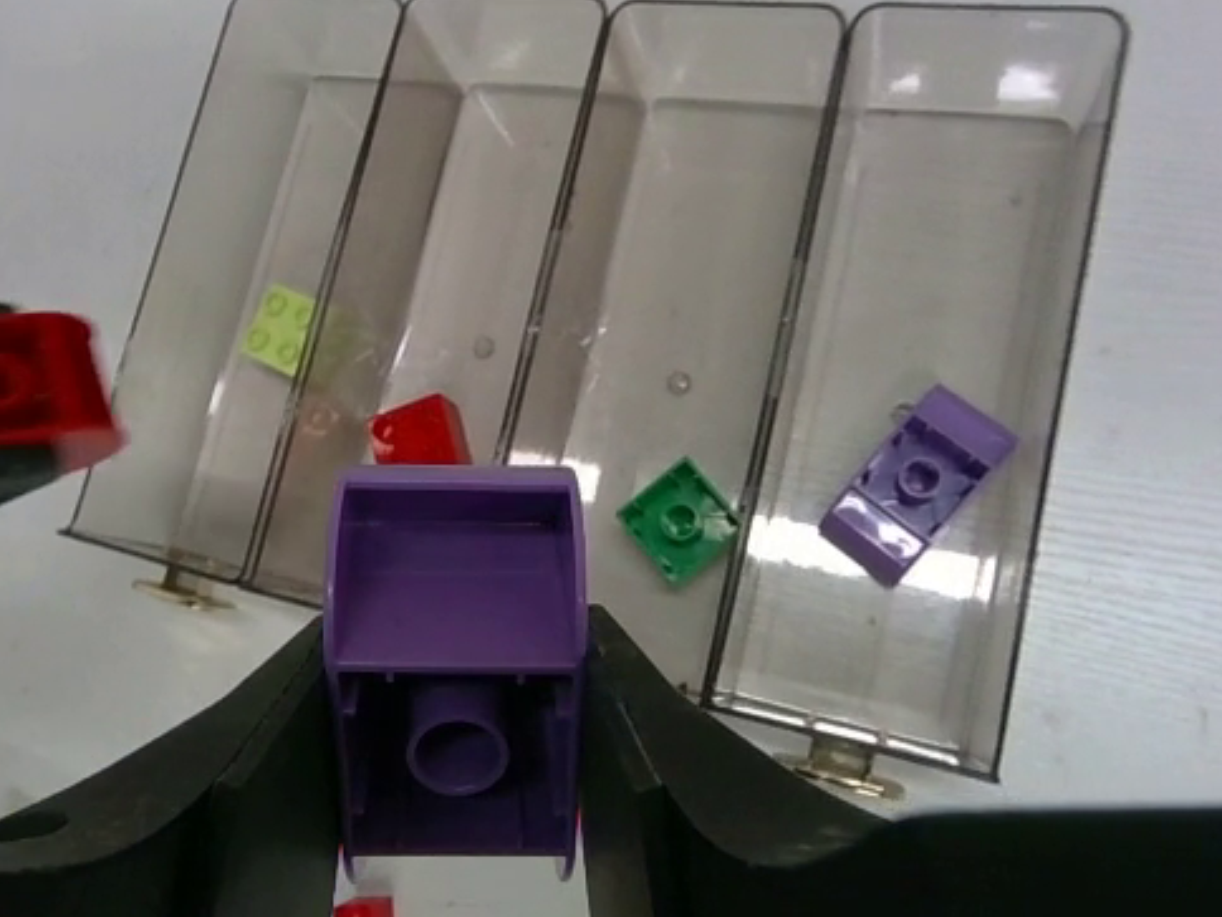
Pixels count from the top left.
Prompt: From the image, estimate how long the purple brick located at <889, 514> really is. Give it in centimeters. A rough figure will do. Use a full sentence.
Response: The physical length of the purple brick located at <889, 514> comes to roughly 6 cm.

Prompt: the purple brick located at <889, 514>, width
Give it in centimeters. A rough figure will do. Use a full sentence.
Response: From the image, the width of the purple brick located at <889, 514> is estimated at 3 cm.

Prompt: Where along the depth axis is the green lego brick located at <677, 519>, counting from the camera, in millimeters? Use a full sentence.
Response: Relative to the camera, the green lego brick located at <677, 519> sits at a depth of 346 mm.

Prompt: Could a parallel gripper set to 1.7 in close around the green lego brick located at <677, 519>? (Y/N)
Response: Y

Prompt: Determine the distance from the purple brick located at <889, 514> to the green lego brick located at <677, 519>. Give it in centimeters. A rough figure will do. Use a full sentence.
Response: In the real scene, the purple brick located at <889, 514> and the green lego brick located at <677, 519> are separated by 7 cm, point to point.

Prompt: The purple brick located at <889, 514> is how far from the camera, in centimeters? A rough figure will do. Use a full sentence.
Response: In this image, the depth of the purple brick located at <889, 514> is roughly 32 cm.

